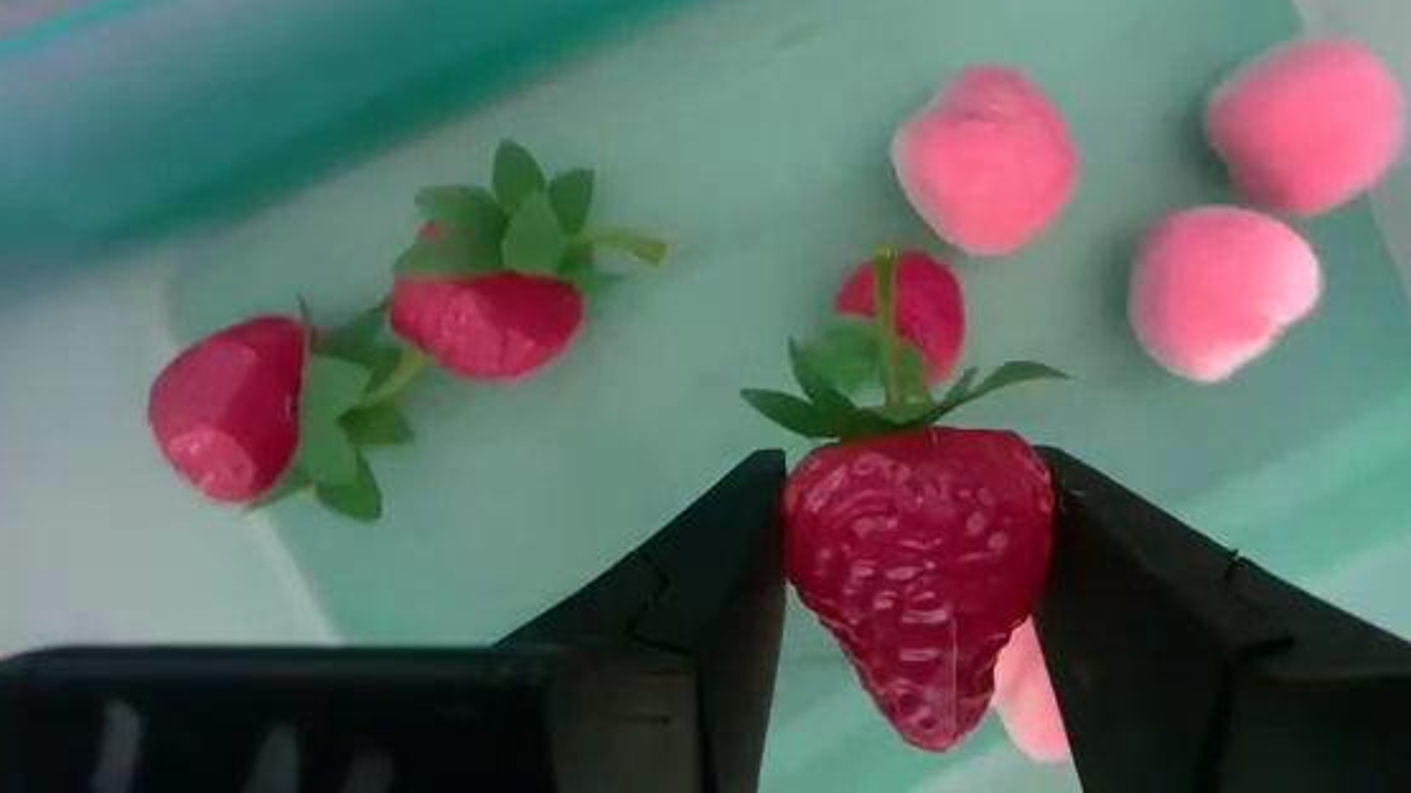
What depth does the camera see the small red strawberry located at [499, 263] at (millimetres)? 138 millimetres
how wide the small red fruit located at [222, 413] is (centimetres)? 2.3 centimetres
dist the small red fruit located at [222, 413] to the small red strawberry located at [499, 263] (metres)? 0.049 metres
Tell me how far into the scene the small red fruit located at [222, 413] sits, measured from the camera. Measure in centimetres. 13.1 centimetres
